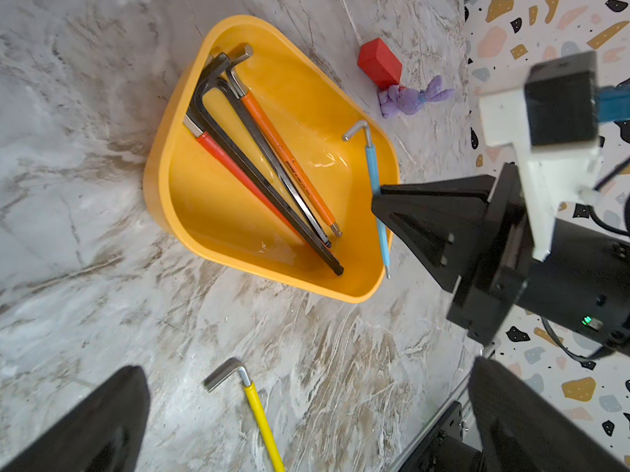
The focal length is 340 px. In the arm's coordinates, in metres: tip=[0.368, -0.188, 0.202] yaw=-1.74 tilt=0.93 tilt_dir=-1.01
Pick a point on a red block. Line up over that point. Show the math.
Red block: pixel (380, 65)
Where the gripper would land: (111, 290)
Offset right in the picture ≈ 0.272 m
Offset up in the picture ≈ 0.221 m
Picture right, in the arm's axes = (cos(yaw), sin(yaw)) = (cos(-1.74), sin(-1.74)) = (-0.168, -0.986)
Picture up, in the arm's axes = (-sin(yaw), cos(yaw)) = (0.986, -0.168)
Move = offset right * picture right + offset up * picture up = 0.272 * (-0.168, -0.986) + 0.221 * (0.986, -0.168) = (0.172, -0.305) m
New position = tip + move = (0.368, -0.188) + (0.172, -0.305) = (0.540, -0.493) m
Length of the move = sqrt(0.172^2 + (-0.305)^2) = 0.350 m
Already lined up (within 0.02 m)? 0.350 >= 0.02, so no
